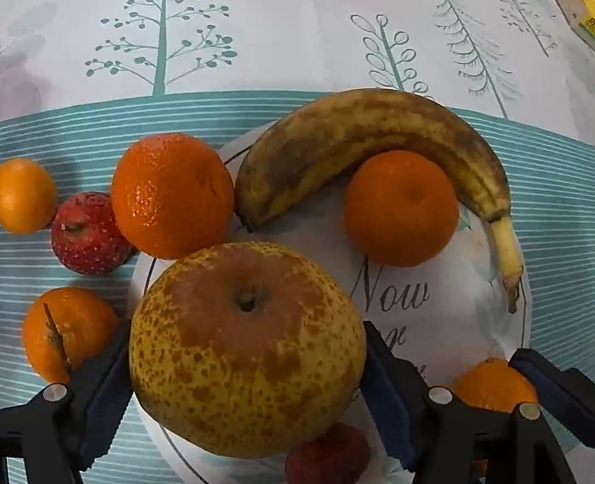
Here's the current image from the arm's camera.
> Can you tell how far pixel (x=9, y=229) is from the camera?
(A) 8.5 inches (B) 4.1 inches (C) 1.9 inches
(B) 4.1 inches
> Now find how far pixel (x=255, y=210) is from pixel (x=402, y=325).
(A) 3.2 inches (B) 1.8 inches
(A) 3.2 inches
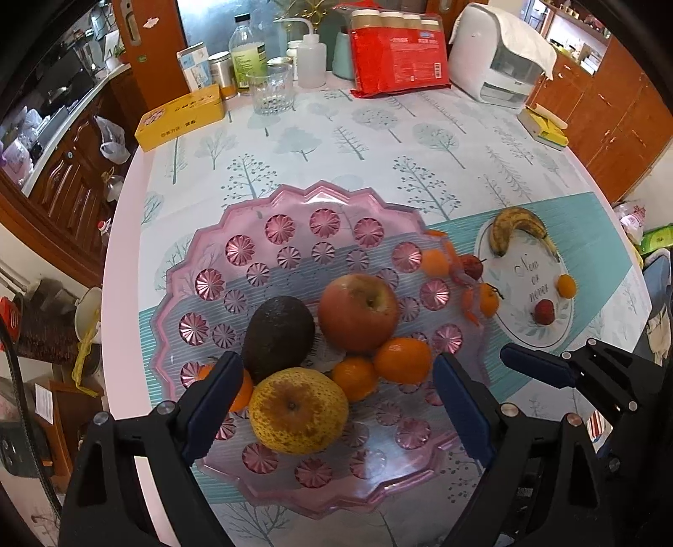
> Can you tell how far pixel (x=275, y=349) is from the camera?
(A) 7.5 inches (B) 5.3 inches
(A) 7.5 inches
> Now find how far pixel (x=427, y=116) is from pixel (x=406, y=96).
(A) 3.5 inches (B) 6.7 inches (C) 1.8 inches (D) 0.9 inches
(A) 3.5 inches
